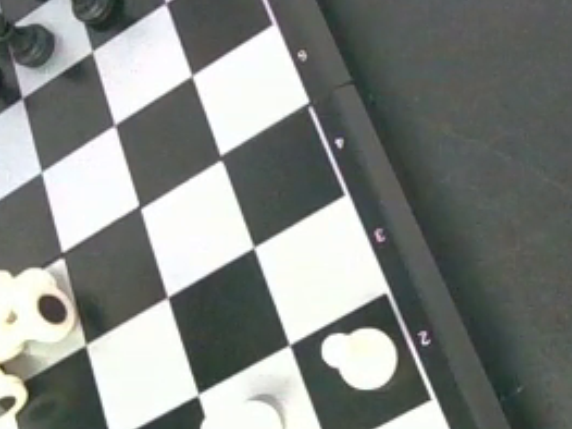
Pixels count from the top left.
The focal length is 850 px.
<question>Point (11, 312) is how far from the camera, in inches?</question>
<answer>Maybe 11.1 inches.</answer>
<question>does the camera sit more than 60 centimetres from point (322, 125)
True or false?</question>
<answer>False.</answer>
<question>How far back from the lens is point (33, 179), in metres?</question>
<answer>Depth: 0.302 metres.</answer>
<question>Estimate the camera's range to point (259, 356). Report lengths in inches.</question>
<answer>I'd estimate 9.5 inches.</answer>
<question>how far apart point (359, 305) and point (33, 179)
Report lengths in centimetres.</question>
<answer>My estimate is 13.0 centimetres.</answer>
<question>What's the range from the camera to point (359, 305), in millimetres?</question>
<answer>Around 231 millimetres.</answer>
